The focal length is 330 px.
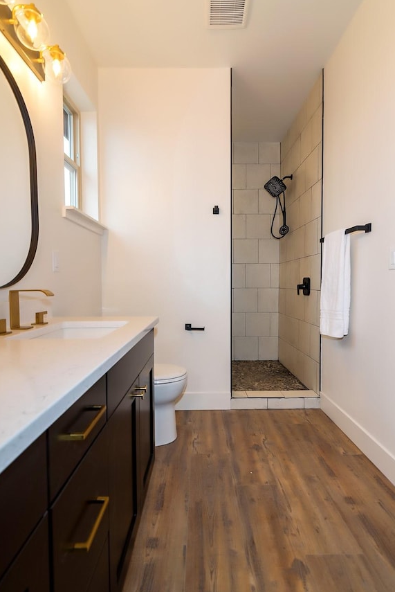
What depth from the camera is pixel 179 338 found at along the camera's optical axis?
103 inches

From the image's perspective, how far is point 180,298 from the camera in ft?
8.59

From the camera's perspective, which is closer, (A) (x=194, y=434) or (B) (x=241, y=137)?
(A) (x=194, y=434)

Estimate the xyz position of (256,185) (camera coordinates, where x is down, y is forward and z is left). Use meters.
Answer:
(-1.34, 3.93, -0.71)

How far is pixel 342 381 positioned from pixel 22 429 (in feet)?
7.30

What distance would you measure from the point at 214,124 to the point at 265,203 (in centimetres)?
156

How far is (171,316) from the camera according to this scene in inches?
103

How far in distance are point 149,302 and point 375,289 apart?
1599 mm

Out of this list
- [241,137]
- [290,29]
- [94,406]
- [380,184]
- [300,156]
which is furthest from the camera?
[241,137]

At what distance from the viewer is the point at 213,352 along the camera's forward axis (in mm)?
2622

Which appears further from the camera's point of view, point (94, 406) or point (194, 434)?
point (194, 434)

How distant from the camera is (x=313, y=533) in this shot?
1.32m

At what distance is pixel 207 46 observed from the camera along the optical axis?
226 cm

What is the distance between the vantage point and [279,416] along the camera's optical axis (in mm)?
2478

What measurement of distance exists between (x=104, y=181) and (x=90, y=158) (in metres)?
0.19

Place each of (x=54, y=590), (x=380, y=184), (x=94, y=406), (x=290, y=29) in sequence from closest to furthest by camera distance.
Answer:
(x=54, y=590) < (x=94, y=406) < (x=380, y=184) < (x=290, y=29)

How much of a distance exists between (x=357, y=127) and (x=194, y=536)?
2303mm

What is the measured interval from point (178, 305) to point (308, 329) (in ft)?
3.98

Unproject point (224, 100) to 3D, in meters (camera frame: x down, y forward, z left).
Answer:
(-1.52, 2.53, -0.21)

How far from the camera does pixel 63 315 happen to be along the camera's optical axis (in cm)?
191

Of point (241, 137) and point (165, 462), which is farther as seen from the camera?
point (241, 137)

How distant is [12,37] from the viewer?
131 cm

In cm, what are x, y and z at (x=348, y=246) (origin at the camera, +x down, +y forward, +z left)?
(-31, 203, -95)
